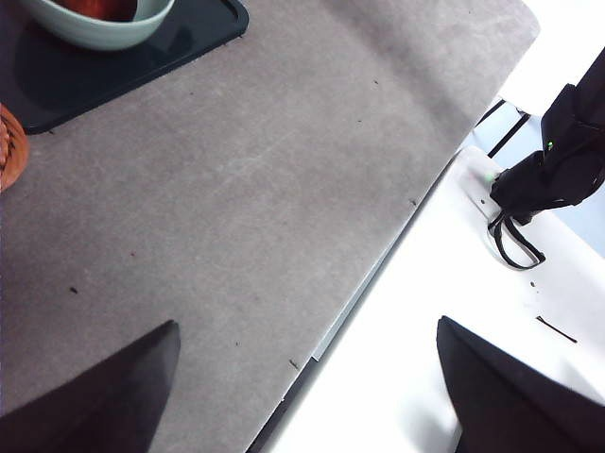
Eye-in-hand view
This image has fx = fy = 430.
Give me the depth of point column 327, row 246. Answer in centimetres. 38.0
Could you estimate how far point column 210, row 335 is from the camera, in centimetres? 30.4
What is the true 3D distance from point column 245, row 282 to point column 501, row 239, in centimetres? 30.5
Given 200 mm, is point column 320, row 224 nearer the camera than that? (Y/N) N.
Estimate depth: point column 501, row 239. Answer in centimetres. 48.2
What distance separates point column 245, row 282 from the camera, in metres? 0.332
